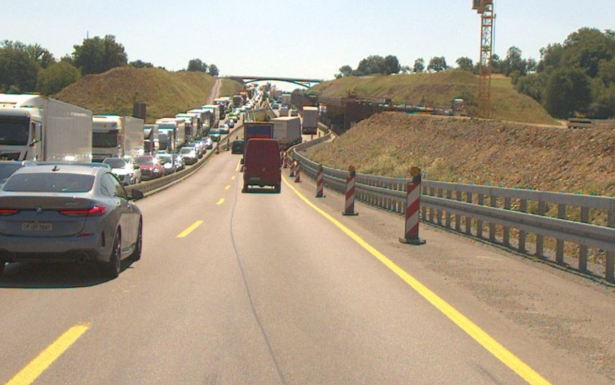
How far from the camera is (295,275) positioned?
49.5 ft

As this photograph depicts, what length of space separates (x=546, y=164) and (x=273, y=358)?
39.5m

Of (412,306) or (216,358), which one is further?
(412,306)

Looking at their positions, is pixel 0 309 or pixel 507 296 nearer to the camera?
pixel 0 309

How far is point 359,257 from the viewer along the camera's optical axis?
1844cm

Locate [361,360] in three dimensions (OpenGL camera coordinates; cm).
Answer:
(43, -128, -868)

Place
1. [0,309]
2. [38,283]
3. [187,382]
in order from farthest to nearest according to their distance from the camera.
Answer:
[38,283]
[0,309]
[187,382]

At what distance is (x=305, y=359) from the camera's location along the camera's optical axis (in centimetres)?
862

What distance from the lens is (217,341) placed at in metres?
9.40

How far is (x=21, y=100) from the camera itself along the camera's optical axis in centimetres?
4344

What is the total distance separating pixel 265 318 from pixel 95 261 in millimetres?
2894

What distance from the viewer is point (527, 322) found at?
36.0 feet

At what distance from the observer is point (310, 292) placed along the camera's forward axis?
13057 mm

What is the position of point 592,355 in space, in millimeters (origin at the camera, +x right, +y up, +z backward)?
(2396, -1299, -9085)

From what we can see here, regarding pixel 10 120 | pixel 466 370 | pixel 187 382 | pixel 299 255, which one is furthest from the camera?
pixel 10 120

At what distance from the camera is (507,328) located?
1053 cm

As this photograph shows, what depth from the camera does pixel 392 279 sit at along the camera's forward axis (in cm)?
1492

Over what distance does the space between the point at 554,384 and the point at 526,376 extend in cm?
30

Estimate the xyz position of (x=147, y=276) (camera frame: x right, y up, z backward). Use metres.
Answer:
(-2.19, -1.10, -14.66)

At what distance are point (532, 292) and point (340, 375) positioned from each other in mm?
6228

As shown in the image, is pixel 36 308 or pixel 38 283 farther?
pixel 38 283

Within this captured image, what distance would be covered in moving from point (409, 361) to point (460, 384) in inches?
32.7

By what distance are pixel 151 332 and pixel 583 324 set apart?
438 centimetres
